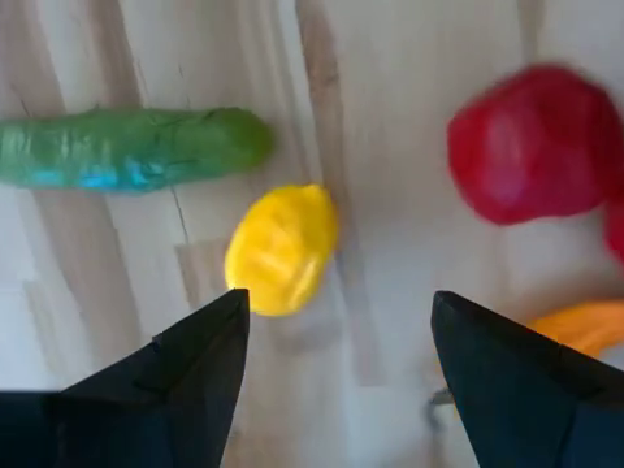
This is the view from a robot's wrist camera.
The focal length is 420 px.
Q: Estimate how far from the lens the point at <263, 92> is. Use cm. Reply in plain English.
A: The depth of the point at <263, 92> is 21.3 cm.
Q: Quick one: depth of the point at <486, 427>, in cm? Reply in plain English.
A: The distance from the camera to the point at <486, 427> is 8.2 cm.
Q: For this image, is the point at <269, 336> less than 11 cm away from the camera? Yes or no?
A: no
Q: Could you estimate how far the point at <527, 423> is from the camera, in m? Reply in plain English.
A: The estimated depth of the point at <527, 423> from the camera is 0.070 m.
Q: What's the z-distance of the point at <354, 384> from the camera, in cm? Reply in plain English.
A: From the lens, the point at <354, 384> is about 24.1 cm away.
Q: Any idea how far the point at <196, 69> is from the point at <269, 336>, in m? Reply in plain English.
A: Between the point at <196, 69> and the point at <269, 336>, the distance is 0.148 m.
